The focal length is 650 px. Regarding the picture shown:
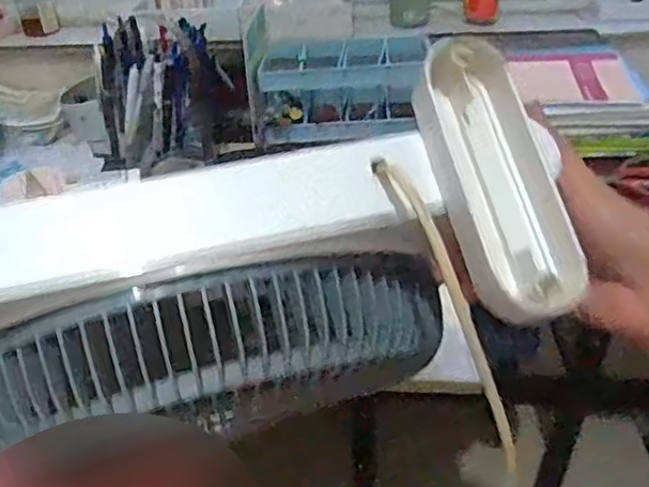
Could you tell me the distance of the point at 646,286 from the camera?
349mm

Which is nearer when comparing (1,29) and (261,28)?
(261,28)

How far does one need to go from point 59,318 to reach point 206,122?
65.0 cm

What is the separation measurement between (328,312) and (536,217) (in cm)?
14.6

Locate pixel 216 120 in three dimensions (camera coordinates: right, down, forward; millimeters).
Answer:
(-166, -189, 978)

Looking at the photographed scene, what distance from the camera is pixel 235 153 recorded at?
1.005 m

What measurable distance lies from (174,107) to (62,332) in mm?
553

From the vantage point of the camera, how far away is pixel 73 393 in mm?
367

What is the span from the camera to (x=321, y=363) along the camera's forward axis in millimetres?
414

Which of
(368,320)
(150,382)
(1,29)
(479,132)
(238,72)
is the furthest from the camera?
(1,29)

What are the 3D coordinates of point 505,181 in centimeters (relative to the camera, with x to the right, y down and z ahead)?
(9.0, -3.2, 33.3)

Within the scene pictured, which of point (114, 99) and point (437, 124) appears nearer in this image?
point (437, 124)

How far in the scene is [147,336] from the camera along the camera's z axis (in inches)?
15.05

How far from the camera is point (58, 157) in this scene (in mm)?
1018

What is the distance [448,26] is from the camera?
1.128m

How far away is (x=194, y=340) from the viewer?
390 mm

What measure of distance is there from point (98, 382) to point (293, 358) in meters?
0.116

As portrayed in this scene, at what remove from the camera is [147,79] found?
0.831 m

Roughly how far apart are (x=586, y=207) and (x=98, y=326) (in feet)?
0.921

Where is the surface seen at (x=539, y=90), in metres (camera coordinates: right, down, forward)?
(0.310, -0.223, 0.952)

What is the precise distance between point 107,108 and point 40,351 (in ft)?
1.899

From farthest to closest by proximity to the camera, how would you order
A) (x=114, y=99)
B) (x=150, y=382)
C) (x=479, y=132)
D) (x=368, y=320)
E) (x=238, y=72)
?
(x=238, y=72)
(x=114, y=99)
(x=368, y=320)
(x=150, y=382)
(x=479, y=132)

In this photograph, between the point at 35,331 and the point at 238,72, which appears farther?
the point at 238,72
